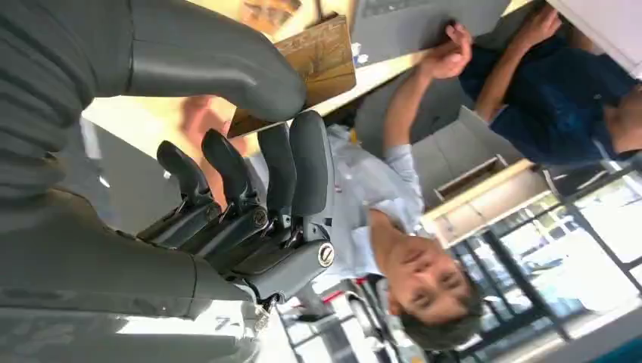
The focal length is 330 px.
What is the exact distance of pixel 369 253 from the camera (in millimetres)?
731

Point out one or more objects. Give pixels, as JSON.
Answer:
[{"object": "brown card", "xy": [313, 65]}]

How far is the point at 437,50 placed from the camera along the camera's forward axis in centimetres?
68.2
